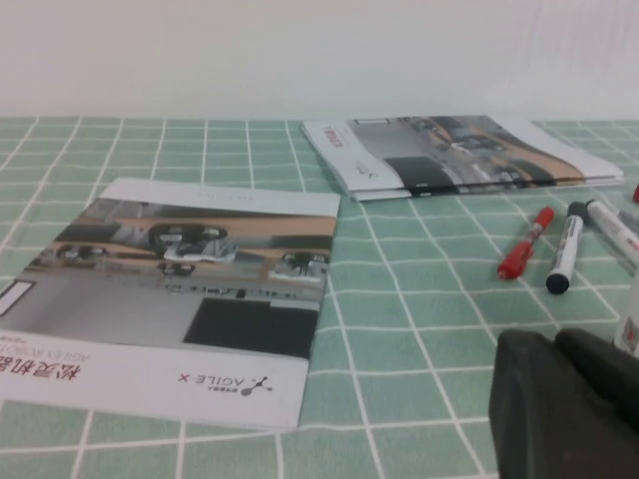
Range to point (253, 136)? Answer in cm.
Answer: 69.9 cm
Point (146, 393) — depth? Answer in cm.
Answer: 33.2 cm
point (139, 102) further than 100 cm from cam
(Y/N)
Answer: N
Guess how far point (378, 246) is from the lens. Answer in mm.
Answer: 484 mm
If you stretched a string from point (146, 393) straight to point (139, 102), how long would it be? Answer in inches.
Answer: 19.3 in
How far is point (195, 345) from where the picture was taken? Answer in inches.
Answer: 14.4 in
